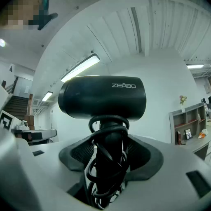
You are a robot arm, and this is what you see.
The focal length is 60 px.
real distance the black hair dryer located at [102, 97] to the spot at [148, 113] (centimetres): 123.4
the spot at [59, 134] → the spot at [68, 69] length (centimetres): 295.1
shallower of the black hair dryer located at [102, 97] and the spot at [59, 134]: black hair dryer located at [102, 97]
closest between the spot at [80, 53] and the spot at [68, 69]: spot at [80, 53]
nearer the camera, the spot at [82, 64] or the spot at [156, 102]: spot at [156, 102]
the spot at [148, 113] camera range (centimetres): 100.8
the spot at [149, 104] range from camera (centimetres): 100.6
